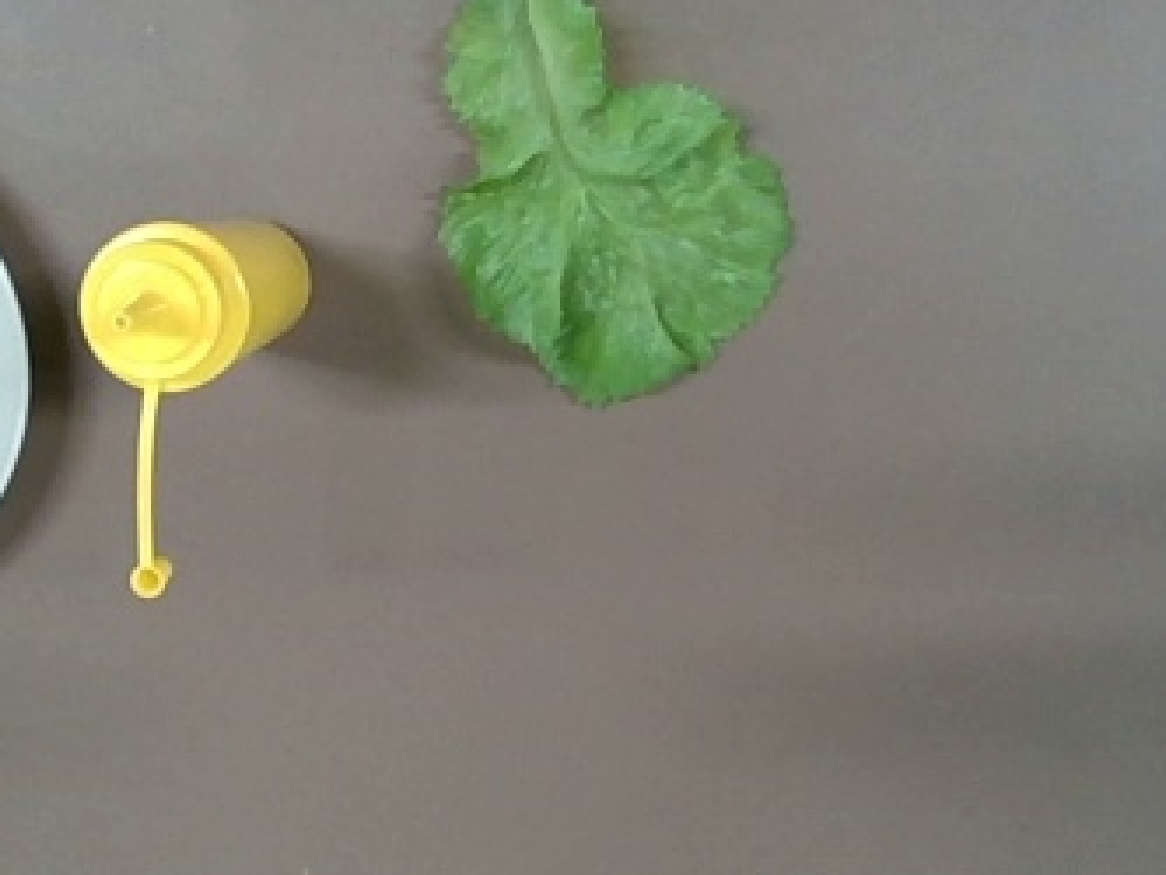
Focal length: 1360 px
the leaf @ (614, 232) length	144 mm
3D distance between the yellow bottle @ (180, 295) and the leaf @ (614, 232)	186 mm
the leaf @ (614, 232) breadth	102 mm
